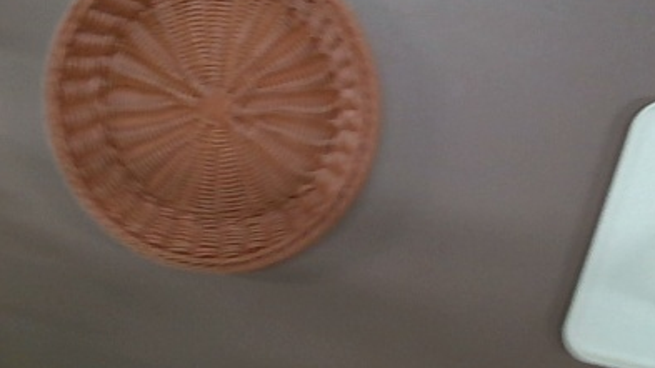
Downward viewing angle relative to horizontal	78 deg
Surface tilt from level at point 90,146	57 deg
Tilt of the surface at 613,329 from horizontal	1 deg
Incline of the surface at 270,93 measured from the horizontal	3 deg
